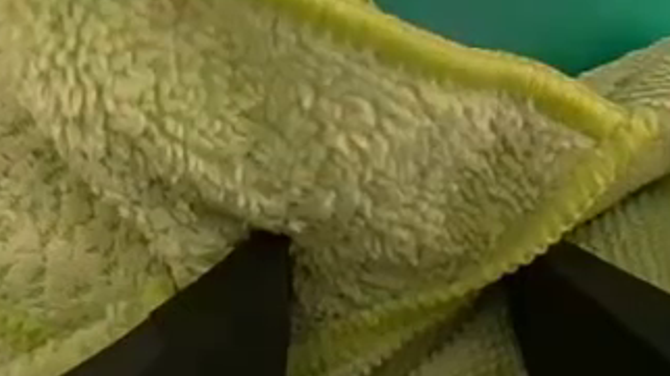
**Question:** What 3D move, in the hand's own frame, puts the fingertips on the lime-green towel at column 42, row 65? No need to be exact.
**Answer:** 2 inches to the left, 1 inch up and 0 inches back.

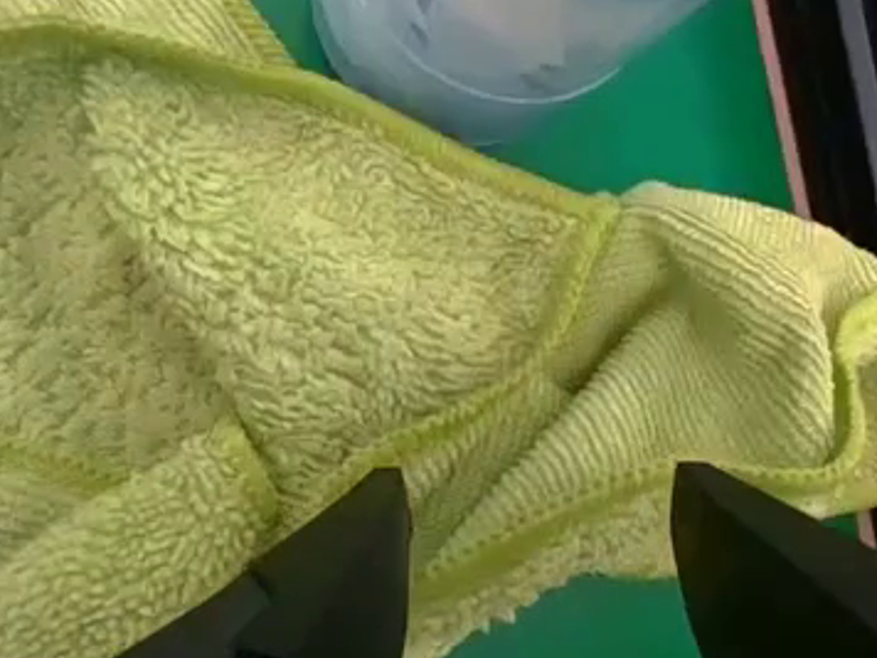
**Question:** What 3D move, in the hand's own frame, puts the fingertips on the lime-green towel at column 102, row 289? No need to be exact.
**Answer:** 3 inches to the left, 1 inch up and 1 inch forward.

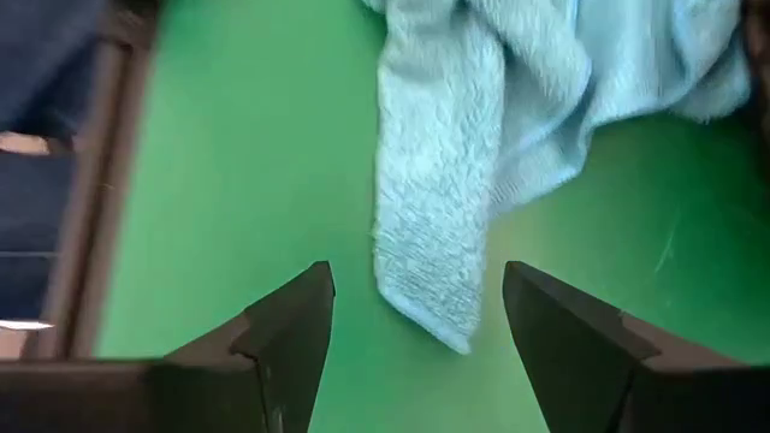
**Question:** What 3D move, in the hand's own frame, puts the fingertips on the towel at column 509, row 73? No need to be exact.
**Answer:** 2 inches to the right, 2 inches up and 3 inches forward.

